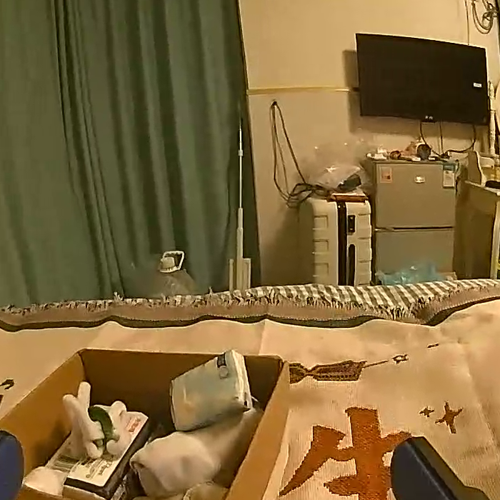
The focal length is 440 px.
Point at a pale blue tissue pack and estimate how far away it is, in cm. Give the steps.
Pixel: (211, 391)
Edge pixels: (199, 365), (219, 421)
Span in the image = sqrt((219 - 199)**2 + (421 - 365)**2) = 59 px
Real span ~ 5.2 cm
Distance = focal length * real span / span in the image = 440 * 5.2 / 59 = 38.8 cm
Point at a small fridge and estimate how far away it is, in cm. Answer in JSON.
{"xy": [414, 218], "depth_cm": 175.5}
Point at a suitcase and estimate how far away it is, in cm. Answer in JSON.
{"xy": [336, 240], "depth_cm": 180.2}
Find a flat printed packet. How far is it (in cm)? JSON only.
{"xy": [103, 461], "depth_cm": 35.9}
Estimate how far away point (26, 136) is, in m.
1.66
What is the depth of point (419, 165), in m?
1.68
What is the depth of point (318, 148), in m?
2.02
